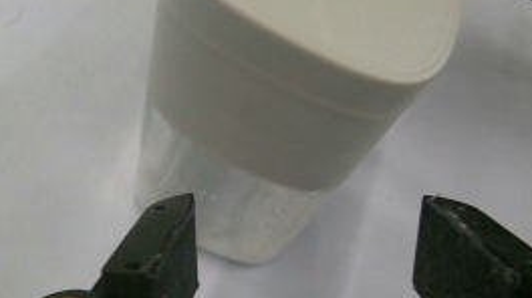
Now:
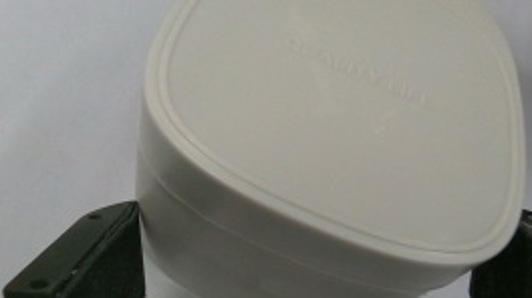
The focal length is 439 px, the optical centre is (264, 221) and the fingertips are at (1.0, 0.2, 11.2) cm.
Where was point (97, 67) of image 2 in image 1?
[120, 2]
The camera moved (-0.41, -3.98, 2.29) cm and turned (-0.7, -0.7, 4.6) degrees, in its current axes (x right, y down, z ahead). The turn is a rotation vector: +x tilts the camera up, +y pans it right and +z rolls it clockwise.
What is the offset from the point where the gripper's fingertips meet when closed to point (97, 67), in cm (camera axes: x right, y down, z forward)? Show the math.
Match in image 1: (120, 2)
Lens distortion: small
With the camera's turn undone = (120, 2) rotated by (0.7, 0.7, -4.6) degrees = (108, 8)
Parallax in y = 8 − 67 = -59 px
Pixels from centre = 8 − 221 = -213 px
Depth = (focal length × move down − pixels from centre × move ahead) / parallax = (439 × (-3.98) − (-213) × 2.29) / (-59) = (-1747.22 − (-487.77)) / (-59) = -1259.45 / (-59) = 21.3 cm
Right of the camera = (x − centre x) × depth / focal length = (97 − 264) × 21.3 / 439 = -8.1 cm
Down from the camera = (y − centre y) × depth / focal length = (67 − 221) × 21.3 / 439 = -7.5 cm
Offset = (right, down, depth) − fingertips = (-8.1, -7.5, 21.3) − (1.0, 0.2, 11.2) = (-9.1, -7.7, 10.1) cm
Between the fingers? no
